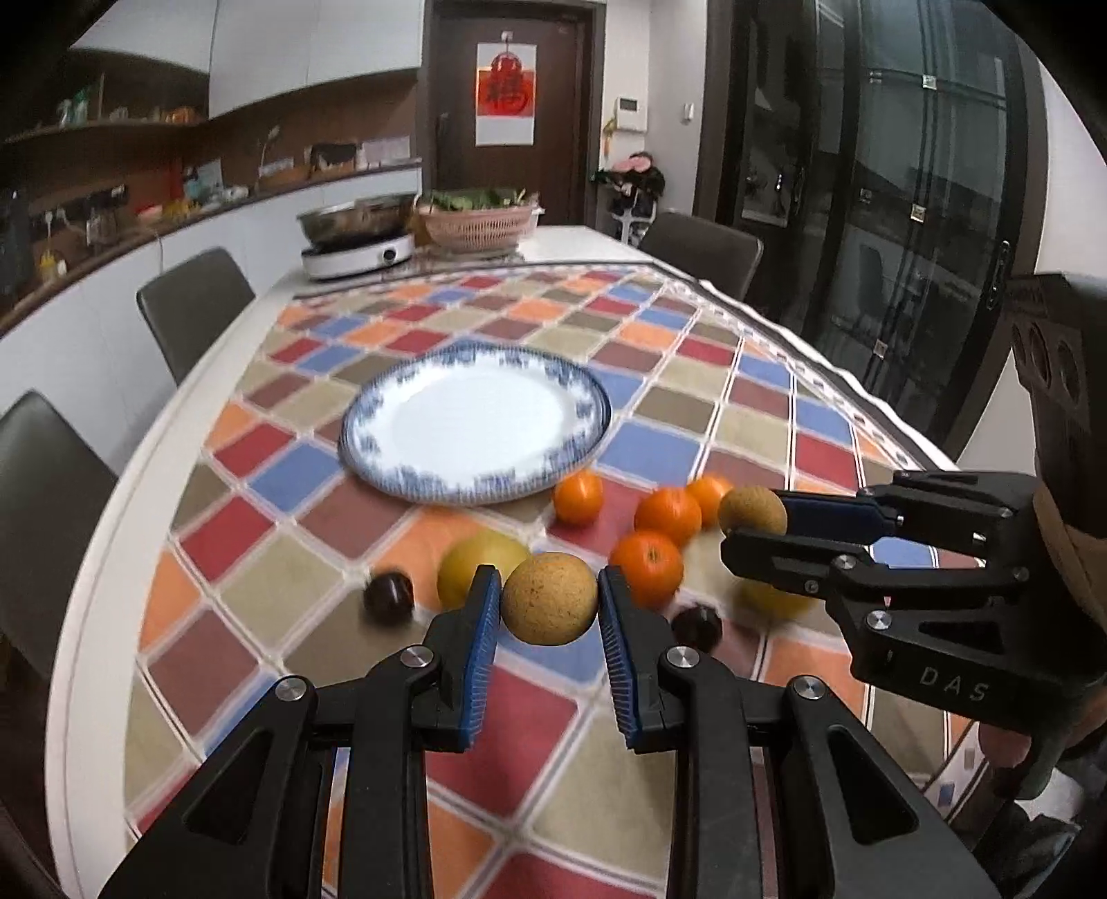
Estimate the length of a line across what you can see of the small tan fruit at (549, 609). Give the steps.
Real size ~ 2.5 cm
Edge pixels: (549, 552), (549, 644)
Size in the image = 644 - 552 = 92 px
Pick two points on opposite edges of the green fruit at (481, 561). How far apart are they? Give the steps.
Real size ~ 4.3 cm
Edge pixels: (437, 586), (518, 541)
Size in the image = sqrt((518 - 437)**2 + (586 - 541)**2) = 93 px
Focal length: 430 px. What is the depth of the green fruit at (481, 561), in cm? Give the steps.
Distance = focal length * real size / size in the image = 430 * 4.3 / 93 = 19.9 cm
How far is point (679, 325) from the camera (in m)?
0.528
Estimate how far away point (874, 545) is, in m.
0.245
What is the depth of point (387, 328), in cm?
49.5
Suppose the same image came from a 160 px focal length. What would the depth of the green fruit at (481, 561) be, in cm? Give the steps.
Distance = focal length * real size / size in the image = 160 * 4.3 / 93 = 7.4 cm
